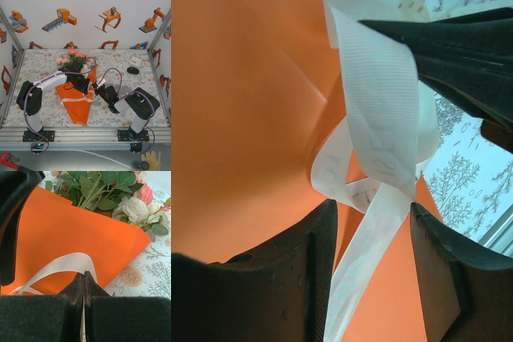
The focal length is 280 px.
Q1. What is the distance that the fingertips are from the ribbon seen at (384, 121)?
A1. 2.3 inches.

